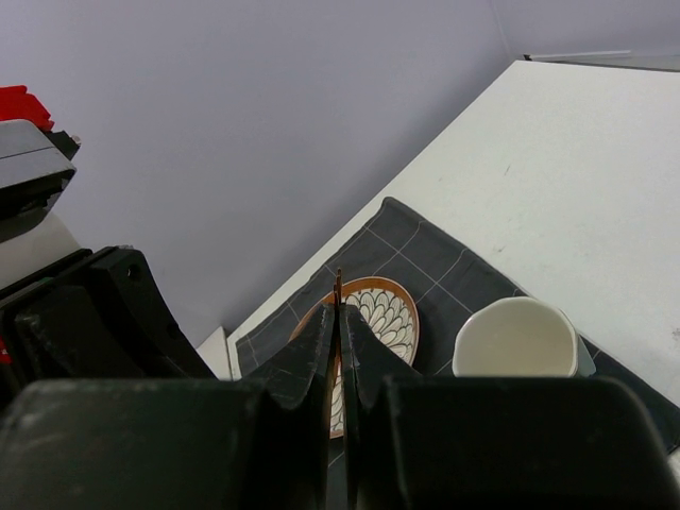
Tell me the distance from the viewpoint to the spot at x=664, y=490.
a: 25 centimeters
b: 6 centimeters
c: 3 centimeters
d: 12 centimeters
c
Find the real distance, not the image one, between the spot at x=578, y=372 and the spot at x=259, y=249.
a: 57 centimeters
b: 31 centimeters
c: 17 centimeters
a
Along the camera's viewing axis, how much farther is the spot at x=359, y=58 than the spot at x=596, y=108?
a: 14 centimeters
b: 21 centimeters
c: 29 centimeters
a
nearer the camera? the spot at x=259, y=249 or the spot at x=578, y=372
a: the spot at x=578, y=372
b: the spot at x=259, y=249
a
Tell me the distance from the viewpoint to the spot at x=480, y=324.
a: 19 centimeters
b: 51 centimeters
c: 31 centimeters
d: 85 centimeters
c
Where along the depth axis is the spot at x=47, y=220, counting from the camera?
a: 63 centimeters
b: 17 centimeters
c: 9 centimeters
d: 33 centimeters
b
Estimate, in the real 3D scene, the distance from the spot at x=359, y=58 to the spot at x=47, y=220.
a: 59 centimeters
b: 33 centimeters
c: 107 centimeters
a
